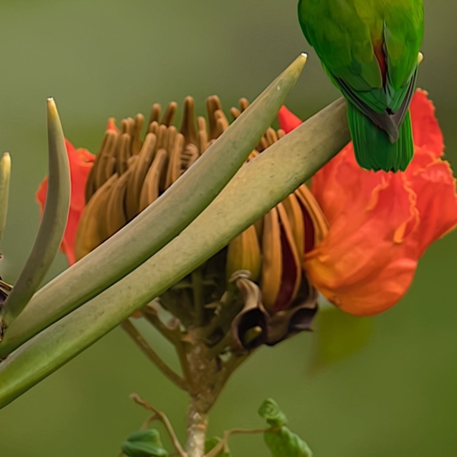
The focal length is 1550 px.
> 2 in: is the brown flower calyx at (236,271) wider than that?
Yes.
